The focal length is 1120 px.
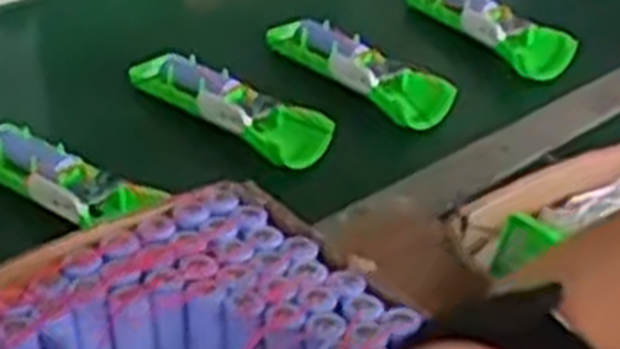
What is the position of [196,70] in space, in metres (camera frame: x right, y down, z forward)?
(-0.081, -0.073, 0.795)

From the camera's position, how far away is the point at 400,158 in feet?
3.319

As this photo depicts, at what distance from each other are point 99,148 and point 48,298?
63.4cm

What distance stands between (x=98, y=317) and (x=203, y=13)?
0.690 metres

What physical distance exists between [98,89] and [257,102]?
38.1 cm

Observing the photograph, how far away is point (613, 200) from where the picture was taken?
2.166 feet

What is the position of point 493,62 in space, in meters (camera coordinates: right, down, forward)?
(0.151, -0.092, 0.924)

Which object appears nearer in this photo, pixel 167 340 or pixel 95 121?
pixel 167 340

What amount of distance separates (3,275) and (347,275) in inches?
6.10

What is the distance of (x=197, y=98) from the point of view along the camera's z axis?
76.6cm

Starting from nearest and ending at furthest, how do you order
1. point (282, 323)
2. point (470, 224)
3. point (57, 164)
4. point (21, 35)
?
1. point (282, 323)
2. point (470, 224)
3. point (57, 164)
4. point (21, 35)

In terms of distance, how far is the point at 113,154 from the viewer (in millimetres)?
1116

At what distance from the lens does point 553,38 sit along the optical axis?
866mm

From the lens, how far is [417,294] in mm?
680

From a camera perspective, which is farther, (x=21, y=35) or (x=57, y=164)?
(x=21, y=35)

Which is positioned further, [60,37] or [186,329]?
[60,37]

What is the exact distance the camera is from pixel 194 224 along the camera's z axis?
539 millimetres

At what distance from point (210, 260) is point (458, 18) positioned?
1.557ft

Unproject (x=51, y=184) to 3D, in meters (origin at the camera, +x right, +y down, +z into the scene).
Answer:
(-0.153, 0.006, 0.659)

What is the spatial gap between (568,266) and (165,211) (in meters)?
0.226

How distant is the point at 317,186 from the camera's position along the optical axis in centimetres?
105.7

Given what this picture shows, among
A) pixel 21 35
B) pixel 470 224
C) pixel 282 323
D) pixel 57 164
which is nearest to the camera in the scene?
pixel 282 323

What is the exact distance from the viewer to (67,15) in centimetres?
107.3
